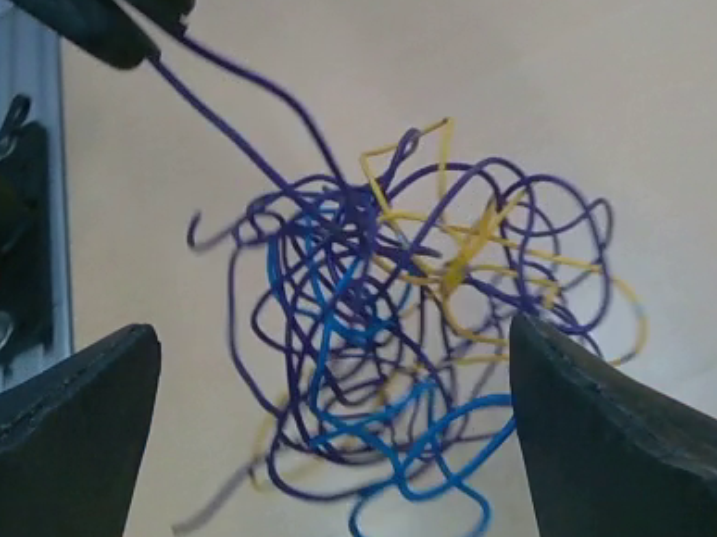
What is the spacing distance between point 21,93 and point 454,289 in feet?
1.233

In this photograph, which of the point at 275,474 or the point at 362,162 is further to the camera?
the point at 362,162

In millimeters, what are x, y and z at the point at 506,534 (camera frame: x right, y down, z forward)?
(58, 103, 287)

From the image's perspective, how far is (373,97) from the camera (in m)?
0.432

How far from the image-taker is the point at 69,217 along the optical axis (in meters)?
0.483

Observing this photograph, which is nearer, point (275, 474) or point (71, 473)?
point (71, 473)

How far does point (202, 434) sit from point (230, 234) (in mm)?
117

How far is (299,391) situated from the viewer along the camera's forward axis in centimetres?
35.1

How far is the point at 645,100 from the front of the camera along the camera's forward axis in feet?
1.181

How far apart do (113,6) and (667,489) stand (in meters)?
0.088

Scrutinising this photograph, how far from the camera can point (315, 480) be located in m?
0.329

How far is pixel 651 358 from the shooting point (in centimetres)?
29.9

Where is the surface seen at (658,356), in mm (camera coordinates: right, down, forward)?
(122, 36, 299)

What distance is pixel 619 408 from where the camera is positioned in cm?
9.5

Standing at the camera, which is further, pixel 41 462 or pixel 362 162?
pixel 362 162

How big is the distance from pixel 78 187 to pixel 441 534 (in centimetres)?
34.0

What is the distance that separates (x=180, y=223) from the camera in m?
0.442

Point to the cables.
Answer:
[358, 276]
